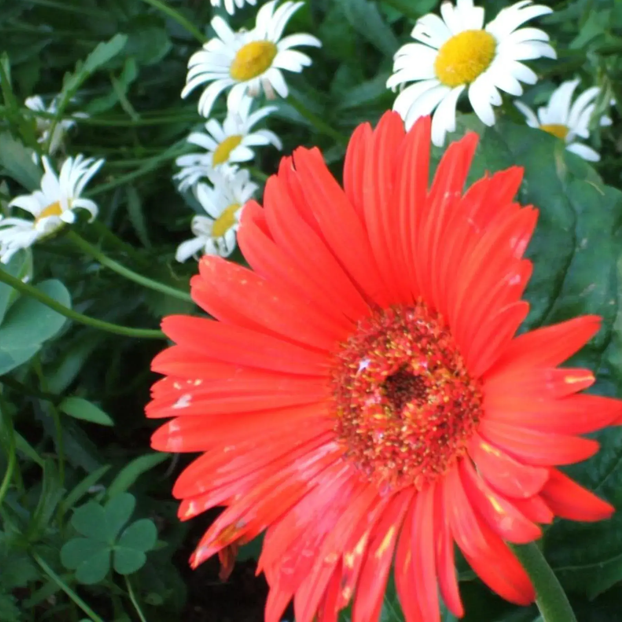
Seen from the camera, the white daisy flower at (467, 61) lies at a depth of 357 mm.
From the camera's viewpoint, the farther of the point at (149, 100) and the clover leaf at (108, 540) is the point at (149, 100).
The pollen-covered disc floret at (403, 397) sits 309 mm from the camera.
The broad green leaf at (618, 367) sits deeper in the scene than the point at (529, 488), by 72 mm.
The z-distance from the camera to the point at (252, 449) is 287 mm.
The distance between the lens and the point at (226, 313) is 288 mm.
